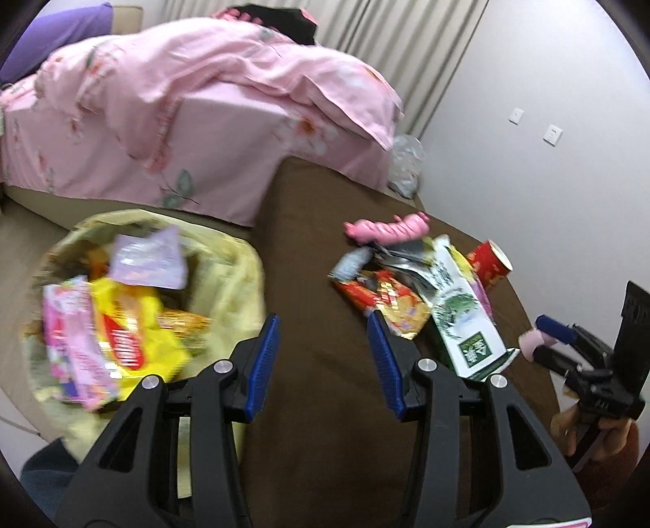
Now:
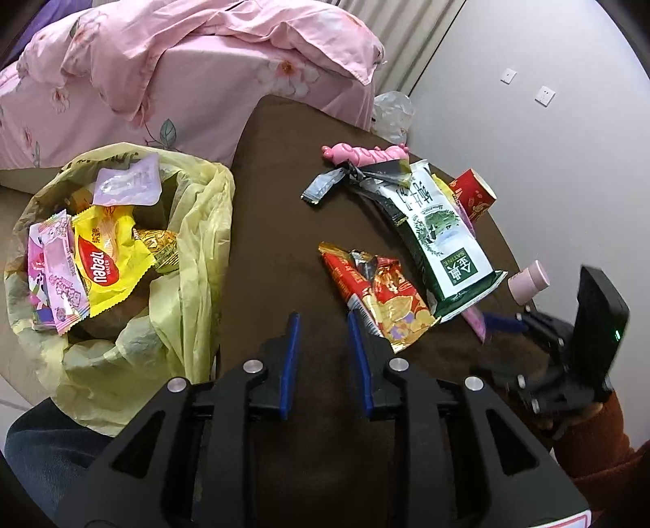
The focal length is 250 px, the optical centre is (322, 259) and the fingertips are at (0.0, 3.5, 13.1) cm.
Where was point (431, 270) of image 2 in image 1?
[448, 354]
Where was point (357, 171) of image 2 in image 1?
[382, 250]
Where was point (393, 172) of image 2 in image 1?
[416, 250]
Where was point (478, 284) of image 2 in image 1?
[492, 364]
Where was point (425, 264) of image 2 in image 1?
[442, 348]
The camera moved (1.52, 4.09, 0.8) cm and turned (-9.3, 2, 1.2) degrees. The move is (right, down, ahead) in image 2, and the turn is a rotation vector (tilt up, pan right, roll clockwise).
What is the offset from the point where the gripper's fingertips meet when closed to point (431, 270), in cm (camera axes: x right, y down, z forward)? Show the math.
Match in image 1: (448, 354)
Lens distortion: too large to triangulate
Depth by eye ≈ 19.7 cm
Right of the camera ≈ 9.3 cm
Down from the camera ≈ 1.0 cm
From the fingertips = (right, down, depth) - fingertips = (9.3, 1.0, 19.7) - (0.0, 3.5, 13.1) = (9.3, -2.5, 6.6) cm
Is that point where the fingertips would close? no
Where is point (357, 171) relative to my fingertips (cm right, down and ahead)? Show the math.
Match in image 1: (382, 250)
Lens distortion: too large to triangulate
Depth by eye ≈ 23.6 cm
Right of the camera ≈ 3.5 cm
Down from the camera ≈ -8.7 cm
From the fingertips = (right, down, depth) - fingertips = (3.5, -8.7, 23.6) - (0.0, 3.5, 13.1) = (3.5, -12.2, 10.5) cm
Is that point where the fingertips would close? no
